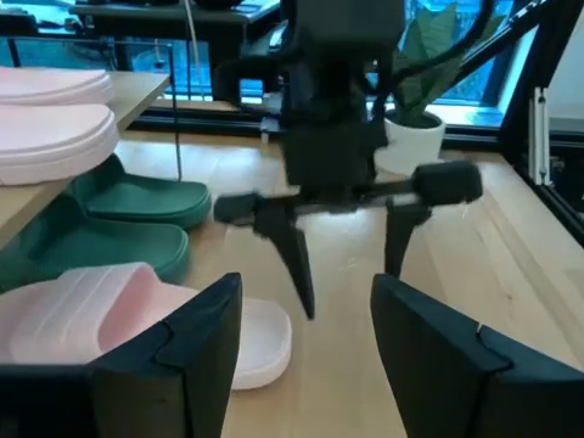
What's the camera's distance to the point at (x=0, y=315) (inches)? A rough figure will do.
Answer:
It's roughly 11 inches from the lens.
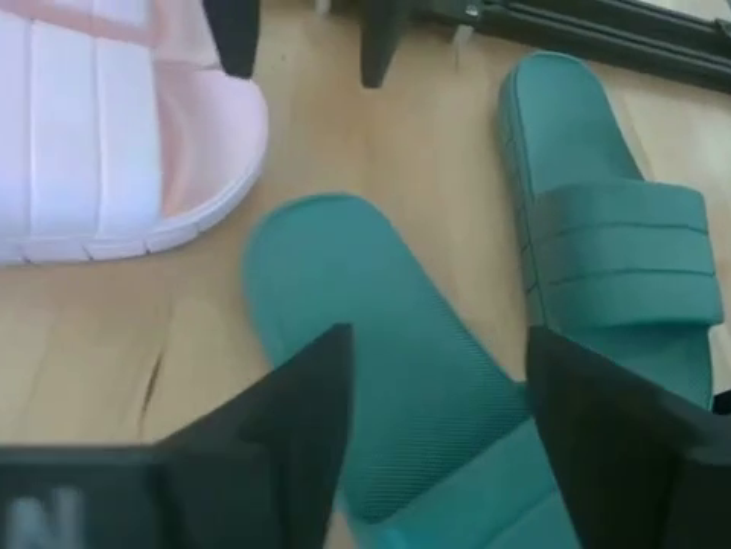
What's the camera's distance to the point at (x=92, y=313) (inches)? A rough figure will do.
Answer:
It's roughly 9 inches from the lens.
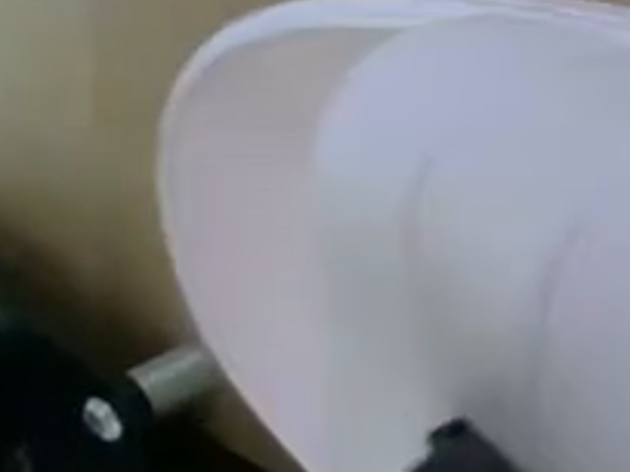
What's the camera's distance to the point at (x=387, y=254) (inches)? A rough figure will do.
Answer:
It's roughly 5 inches from the lens.
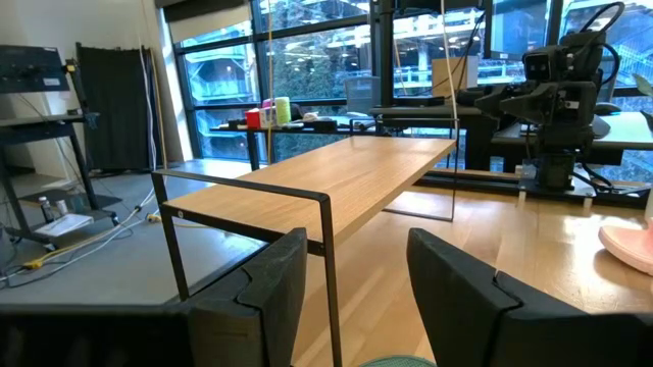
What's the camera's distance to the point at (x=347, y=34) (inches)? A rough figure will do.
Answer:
It's roughly 125 inches from the lens.
